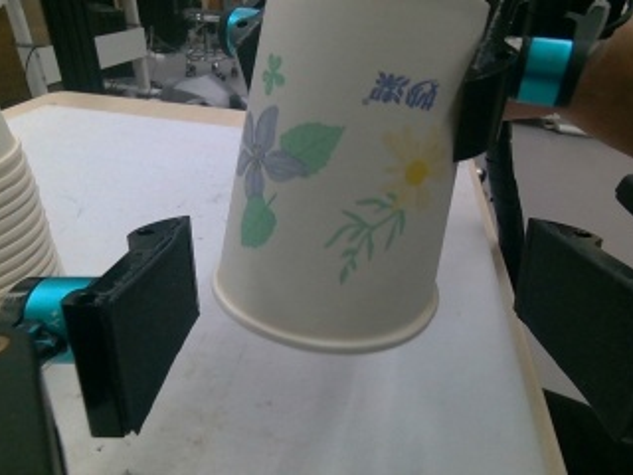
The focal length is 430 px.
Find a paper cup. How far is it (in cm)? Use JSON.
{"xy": [343, 192], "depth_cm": 9.6}
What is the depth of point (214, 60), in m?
3.156
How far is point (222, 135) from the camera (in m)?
0.473
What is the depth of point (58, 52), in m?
1.157
